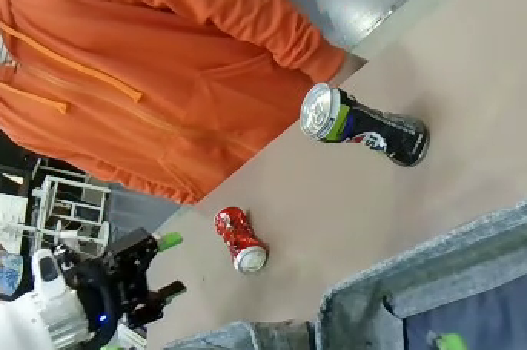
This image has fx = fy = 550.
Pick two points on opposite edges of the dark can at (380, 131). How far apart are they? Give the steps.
True size ≈ 13.8 cm
Opposite edges: (303, 106), (426, 147)
Size in the image = √((426 - 303)² + (147 - 106)²) = 130 px
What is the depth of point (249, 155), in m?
1.040
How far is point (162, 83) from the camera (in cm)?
90.2
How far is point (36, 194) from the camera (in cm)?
593.1
